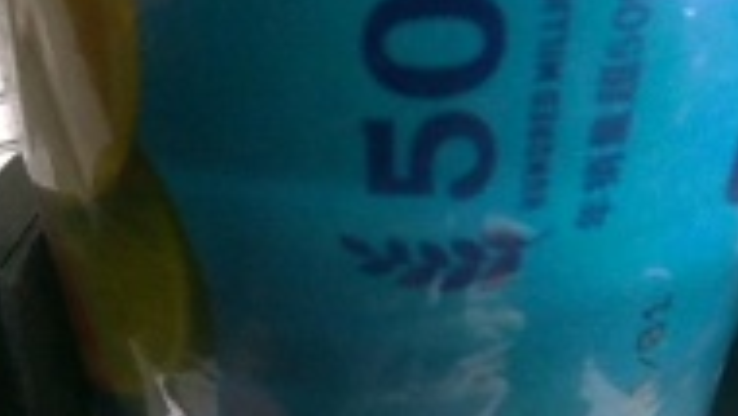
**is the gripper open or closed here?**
Can't tell, no clear view of it.

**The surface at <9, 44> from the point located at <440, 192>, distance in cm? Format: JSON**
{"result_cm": 3.6}

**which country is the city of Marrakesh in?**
Marrakesh is in Morocco.

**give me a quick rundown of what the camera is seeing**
It's a blurry close-up of a glossy blue package turned sideways, with a large "50", smaller text and a leafy sprig printed on it. Yellow and olive-green rounded shapes run along the left, and the far left edge is mostly dark with a bright patch higher up.

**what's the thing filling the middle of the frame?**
It's a shiny teal-blue package with dark blue printing on it.

